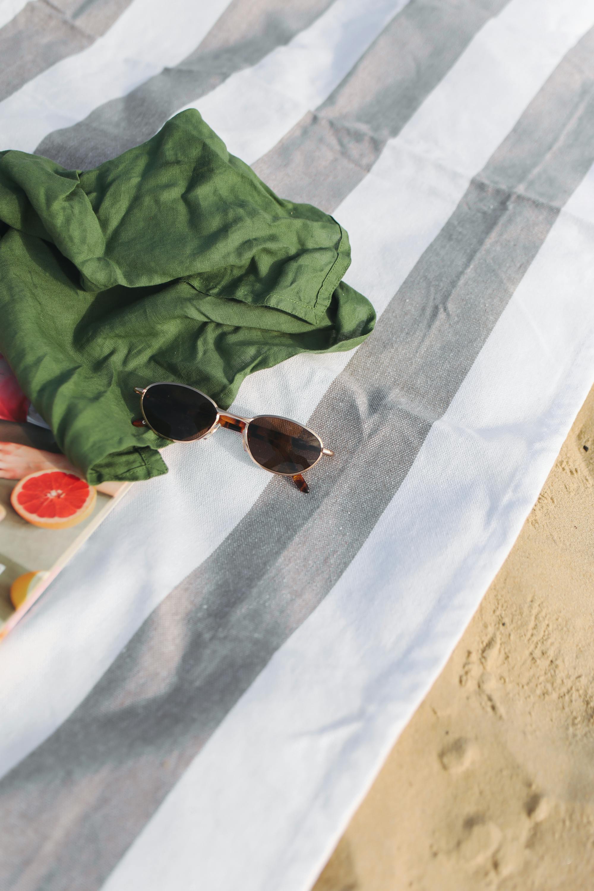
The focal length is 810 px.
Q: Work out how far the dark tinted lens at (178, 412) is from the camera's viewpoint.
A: 0.532 m.
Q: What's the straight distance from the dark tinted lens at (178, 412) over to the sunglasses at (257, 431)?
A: 0.054 m.
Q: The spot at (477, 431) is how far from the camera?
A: 0.578 m.
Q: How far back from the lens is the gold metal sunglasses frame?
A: 0.545 m.
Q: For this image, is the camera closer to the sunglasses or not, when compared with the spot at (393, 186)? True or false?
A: True.
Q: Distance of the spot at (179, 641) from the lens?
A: 0.483 m.
